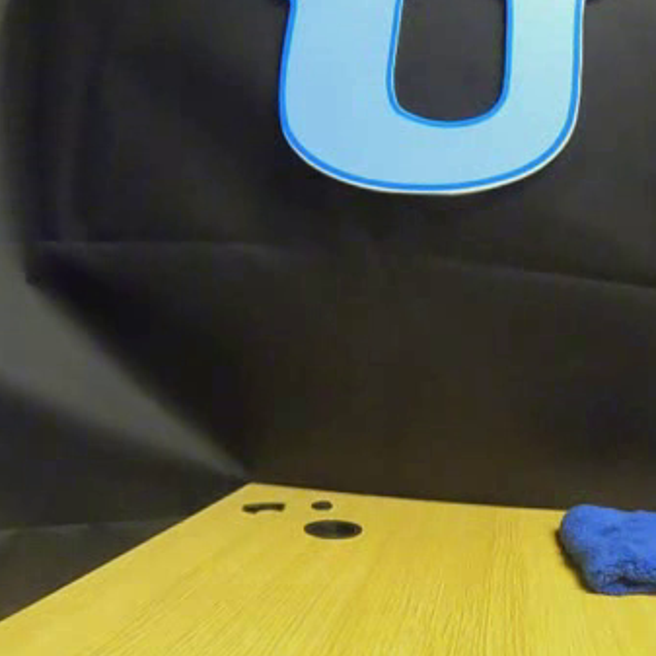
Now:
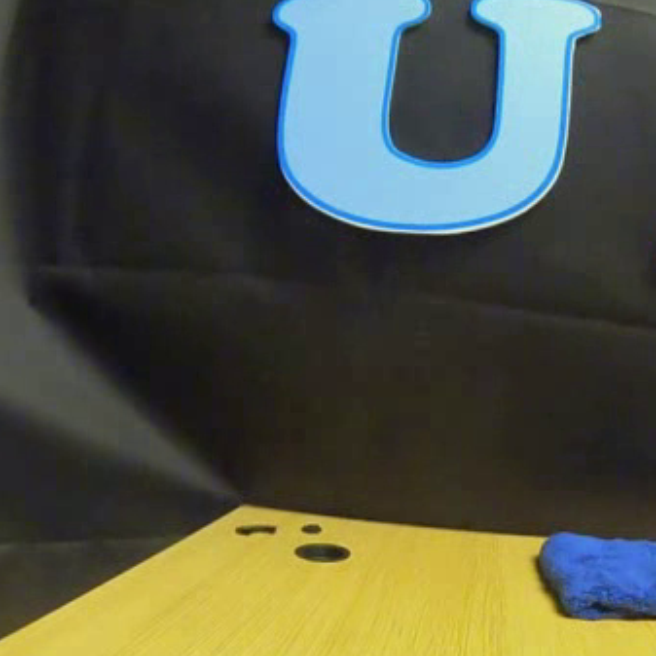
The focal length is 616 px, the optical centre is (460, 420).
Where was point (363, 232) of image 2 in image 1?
[370, 195]
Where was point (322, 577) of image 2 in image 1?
[333, 554]
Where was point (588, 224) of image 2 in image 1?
[604, 183]
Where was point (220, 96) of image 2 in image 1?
[219, 63]
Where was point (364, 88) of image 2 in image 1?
[368, 50]
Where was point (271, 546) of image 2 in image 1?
[280, 523]
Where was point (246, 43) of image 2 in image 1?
[244, 10]
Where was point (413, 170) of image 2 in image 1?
[421, 129]
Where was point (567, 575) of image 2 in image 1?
[590, 548]
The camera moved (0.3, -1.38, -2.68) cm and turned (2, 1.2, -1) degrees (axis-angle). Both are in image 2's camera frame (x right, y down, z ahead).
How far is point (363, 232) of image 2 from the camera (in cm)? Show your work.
Same point in image 1: (370, 195)
Lens distortion: too large to triangulate
Estimated depth ≈ 59.9 cm
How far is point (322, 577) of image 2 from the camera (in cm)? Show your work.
Same point in image 1: (333, 554)
Lens distortion: too large to triangulate
Estimated depth ≈ 52.6 cm
